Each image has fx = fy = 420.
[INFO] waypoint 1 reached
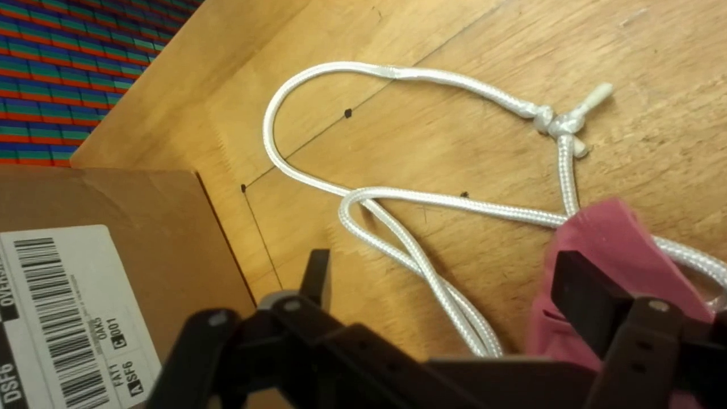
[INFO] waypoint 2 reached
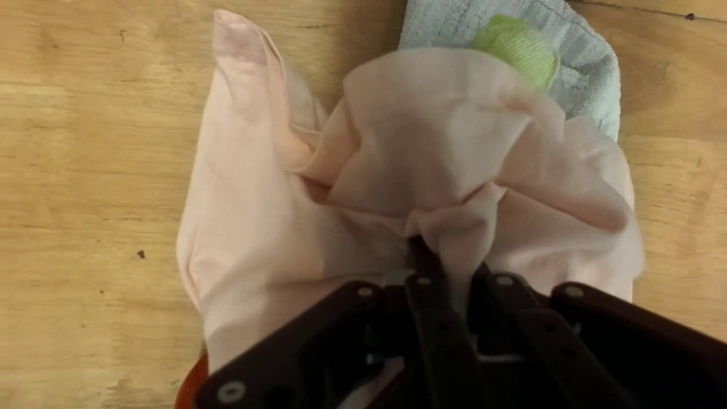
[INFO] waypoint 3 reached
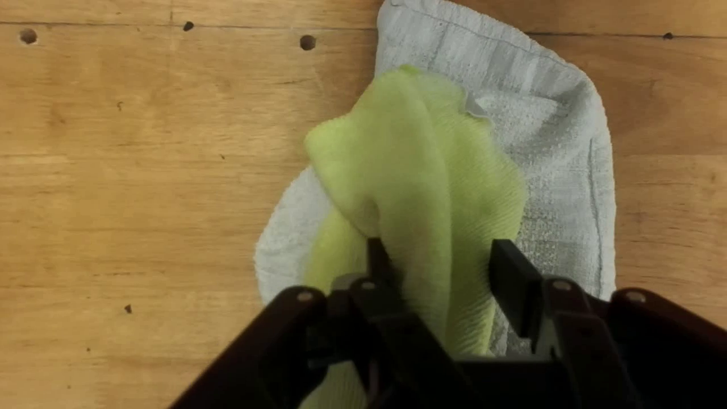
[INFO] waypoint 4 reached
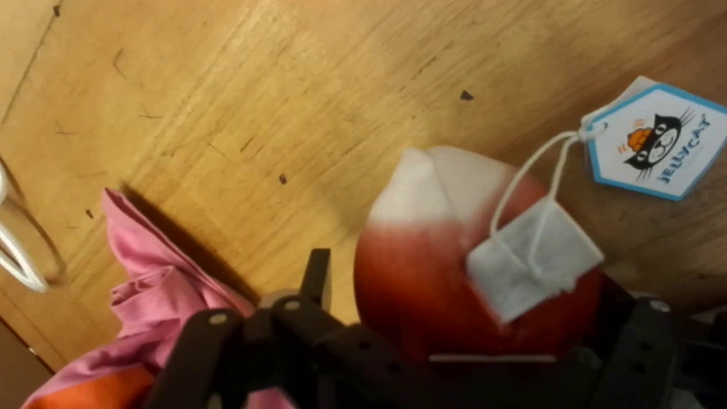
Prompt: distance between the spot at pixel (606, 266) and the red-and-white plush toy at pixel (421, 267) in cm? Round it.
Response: 9

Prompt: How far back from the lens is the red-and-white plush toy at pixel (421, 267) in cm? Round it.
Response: 12

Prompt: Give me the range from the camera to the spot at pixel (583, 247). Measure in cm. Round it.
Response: 11

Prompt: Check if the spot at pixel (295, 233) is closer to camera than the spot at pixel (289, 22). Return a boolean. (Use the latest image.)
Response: false

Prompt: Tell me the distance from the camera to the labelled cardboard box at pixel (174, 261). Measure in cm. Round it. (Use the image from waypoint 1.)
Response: 26

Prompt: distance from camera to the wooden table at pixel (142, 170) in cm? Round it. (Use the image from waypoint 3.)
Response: 23

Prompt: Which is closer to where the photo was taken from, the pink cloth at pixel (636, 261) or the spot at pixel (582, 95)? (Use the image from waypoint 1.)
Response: pink cloth at pixel (636, 261)

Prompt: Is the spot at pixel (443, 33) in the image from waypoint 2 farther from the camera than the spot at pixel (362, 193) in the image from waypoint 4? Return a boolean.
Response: true

